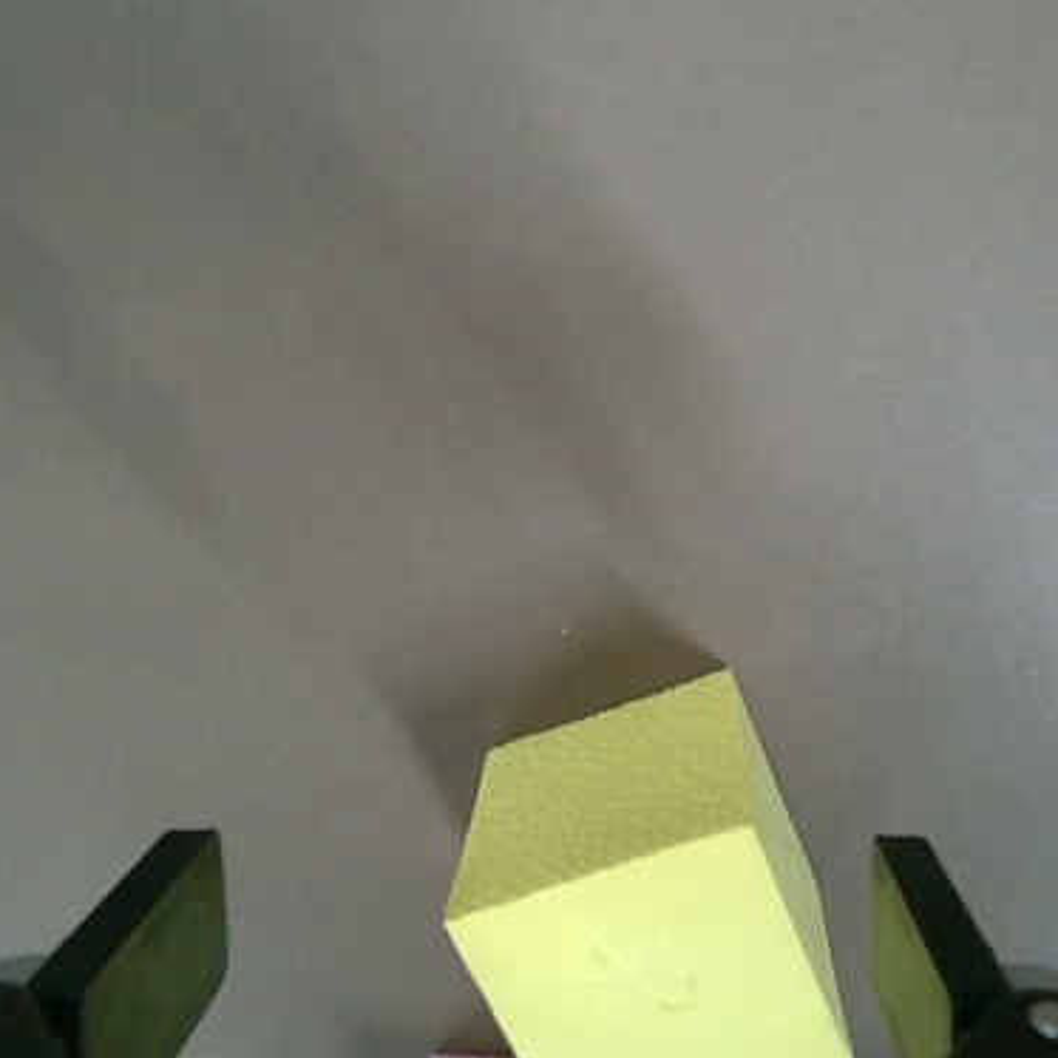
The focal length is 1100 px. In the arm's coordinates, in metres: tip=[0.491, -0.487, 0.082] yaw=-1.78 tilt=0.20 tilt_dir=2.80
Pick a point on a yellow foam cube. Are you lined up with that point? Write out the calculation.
Yellow foam cube: at (636, 909)
Spot straight below the gripper: (579, 652)
Error right in the image ≈ 0.013 m
Error up in the image ≈ -0.023 m
Image right, in the arm's axes = (cos(yaw), sin(yaw)) = (cos(-1.78), sin(-1.78)) = (-0.208, -0.978)
Image up, in the arm's axes = (-sin(yaw), cos(yaw)) = (0.978, -0.208)
Move = error right · image right + error up · image up = 0.013 · (-0.208, -0.978) + (-0.023) · (0.978, -0.208) = (-0.025, -0.008) m
Goal = tip + move = (0.491, -0.487) + (-0.025, -0.008) = (0.466, -0.495) m
Distance to move = √((-0.025)² + (-0.008)²) = 0.026 m
Lined up (within 0.02 m)? 0.026 ≥ 0.02, so no
